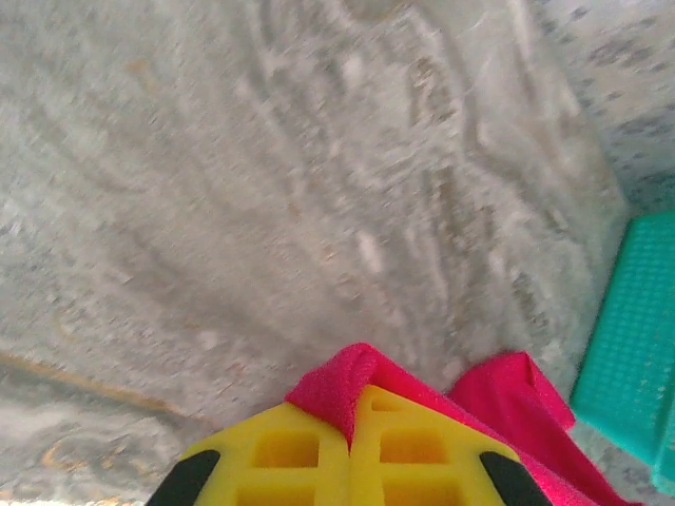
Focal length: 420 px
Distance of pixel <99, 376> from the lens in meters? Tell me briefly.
0.181 metres or so.
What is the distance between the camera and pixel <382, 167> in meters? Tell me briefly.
Roughly 0.267 metres from the viewpoint.
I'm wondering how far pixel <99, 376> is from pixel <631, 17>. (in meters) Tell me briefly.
That's roughly 0.469 metres.
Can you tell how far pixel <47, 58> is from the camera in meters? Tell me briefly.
Maybe 0.154 metres.
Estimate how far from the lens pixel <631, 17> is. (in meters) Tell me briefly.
Depth: 0.351 metres.
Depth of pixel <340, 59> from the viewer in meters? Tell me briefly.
I'd say 0.235 metres.
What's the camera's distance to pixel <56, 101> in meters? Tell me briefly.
Depth: 0.157 metres.
